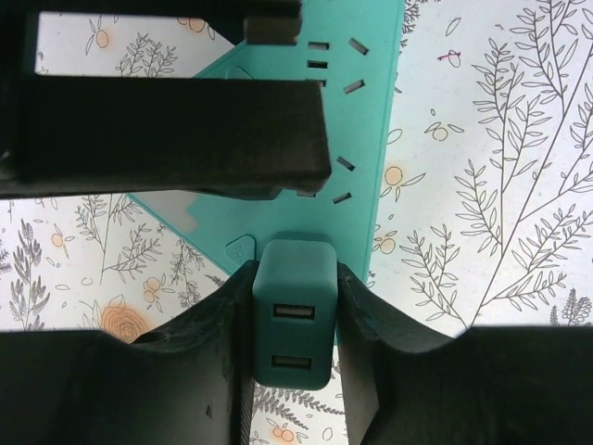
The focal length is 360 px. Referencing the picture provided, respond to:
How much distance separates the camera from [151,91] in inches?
2.61

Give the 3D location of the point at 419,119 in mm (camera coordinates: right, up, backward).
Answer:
(55, 45, -158)

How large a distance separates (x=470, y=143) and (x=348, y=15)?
7.4 cm

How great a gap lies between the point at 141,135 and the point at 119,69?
0.163m

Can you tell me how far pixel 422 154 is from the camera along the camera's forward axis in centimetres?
16.1

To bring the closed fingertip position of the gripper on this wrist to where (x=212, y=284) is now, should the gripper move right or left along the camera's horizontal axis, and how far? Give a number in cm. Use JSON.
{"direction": "left", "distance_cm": 4.8}

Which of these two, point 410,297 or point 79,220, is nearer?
point 410,297

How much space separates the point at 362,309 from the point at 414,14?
0.126 m

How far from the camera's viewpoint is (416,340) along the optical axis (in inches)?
2.74

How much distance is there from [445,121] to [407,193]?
35 mm

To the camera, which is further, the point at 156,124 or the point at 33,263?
the point at 33,263

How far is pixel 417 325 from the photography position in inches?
3.20

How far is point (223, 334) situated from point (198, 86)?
5.2 cm

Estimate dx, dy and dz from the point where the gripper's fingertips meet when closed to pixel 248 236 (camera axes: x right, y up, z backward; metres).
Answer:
(-0.020, 0.013, -0.001)

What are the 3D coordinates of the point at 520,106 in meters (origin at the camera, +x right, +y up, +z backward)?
(0.092, 0.047, -0.146)

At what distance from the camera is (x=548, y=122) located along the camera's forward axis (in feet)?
0.473

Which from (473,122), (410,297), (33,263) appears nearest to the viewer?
(473,122)

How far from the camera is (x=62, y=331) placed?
3.5cm

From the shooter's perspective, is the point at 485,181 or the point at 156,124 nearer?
the point at 156,124

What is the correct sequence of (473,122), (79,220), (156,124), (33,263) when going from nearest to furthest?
1. (156,124)
2. (473,122)
3. (79,220)
4. (33,263)

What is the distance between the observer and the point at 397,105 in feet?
0.522

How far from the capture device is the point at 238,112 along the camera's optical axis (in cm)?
6.9

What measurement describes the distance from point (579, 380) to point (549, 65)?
0.499 ft

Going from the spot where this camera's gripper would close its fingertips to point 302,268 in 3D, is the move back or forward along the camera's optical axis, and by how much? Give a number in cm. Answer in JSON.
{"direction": "back", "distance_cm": 3.3}

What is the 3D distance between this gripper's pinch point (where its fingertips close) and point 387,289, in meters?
0.059

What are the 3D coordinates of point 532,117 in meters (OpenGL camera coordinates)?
(0.097, 0.043, -0.145)

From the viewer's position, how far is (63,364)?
0.108 ft
